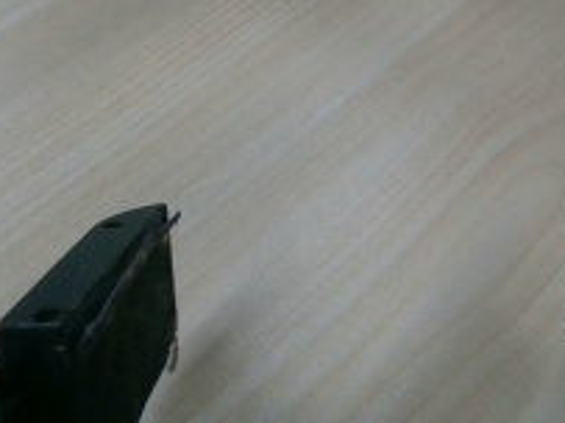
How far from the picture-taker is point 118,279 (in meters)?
0.075

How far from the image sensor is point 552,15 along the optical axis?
0.155m

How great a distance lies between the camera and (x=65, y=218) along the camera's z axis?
0.435ft

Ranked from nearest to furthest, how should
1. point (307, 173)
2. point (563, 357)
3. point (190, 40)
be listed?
point (563, 357) < point (307, 173) < point (190, 40)

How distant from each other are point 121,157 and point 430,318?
7.7 centimetres

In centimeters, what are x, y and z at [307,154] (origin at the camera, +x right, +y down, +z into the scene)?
(0.6, -1.3, 13.7)

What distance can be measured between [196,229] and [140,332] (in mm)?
50

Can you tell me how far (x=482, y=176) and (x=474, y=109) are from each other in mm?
19

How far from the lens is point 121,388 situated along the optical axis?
7.5 cm

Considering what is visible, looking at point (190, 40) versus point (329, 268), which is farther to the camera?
point (190, 40)

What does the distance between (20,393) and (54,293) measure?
0.011 m

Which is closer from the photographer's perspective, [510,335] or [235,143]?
[510,335]

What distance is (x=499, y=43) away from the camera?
0.151 meters

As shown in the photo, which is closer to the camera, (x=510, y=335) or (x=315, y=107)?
(x=510, y=335)

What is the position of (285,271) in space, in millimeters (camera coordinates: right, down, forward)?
(1, 12, 123)

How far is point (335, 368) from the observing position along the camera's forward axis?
113 mm

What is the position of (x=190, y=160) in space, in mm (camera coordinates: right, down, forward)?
(-20, -12, 138)

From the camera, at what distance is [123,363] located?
0.248ft

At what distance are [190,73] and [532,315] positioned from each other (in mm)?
97

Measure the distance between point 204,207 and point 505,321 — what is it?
66mm

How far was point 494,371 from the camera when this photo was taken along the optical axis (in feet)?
0.364

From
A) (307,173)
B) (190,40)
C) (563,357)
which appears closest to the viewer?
(563,357)

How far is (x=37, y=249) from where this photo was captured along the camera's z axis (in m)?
0.129
